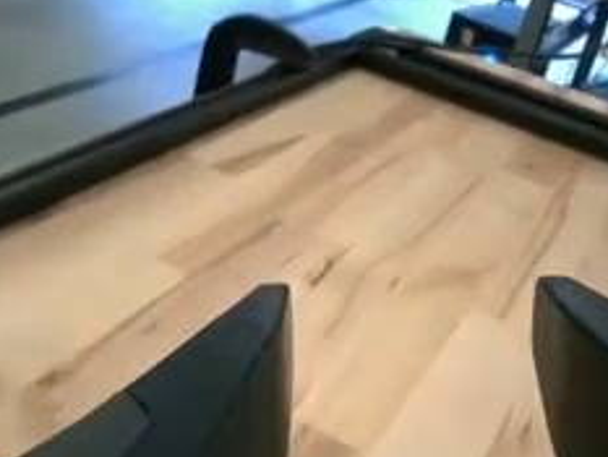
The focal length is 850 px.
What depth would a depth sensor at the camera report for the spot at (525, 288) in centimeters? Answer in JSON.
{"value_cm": 52.1}

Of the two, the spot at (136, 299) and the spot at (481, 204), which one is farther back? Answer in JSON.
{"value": "spot at (481, 204)"}

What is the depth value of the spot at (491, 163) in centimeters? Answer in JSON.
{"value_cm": 68.4}

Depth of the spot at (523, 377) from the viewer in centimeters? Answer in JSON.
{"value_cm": 44.2}

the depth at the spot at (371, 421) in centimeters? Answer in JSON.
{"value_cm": 38.7}

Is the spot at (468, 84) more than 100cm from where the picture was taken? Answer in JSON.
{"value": false}

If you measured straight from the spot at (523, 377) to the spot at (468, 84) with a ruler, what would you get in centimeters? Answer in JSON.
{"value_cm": 42.5}

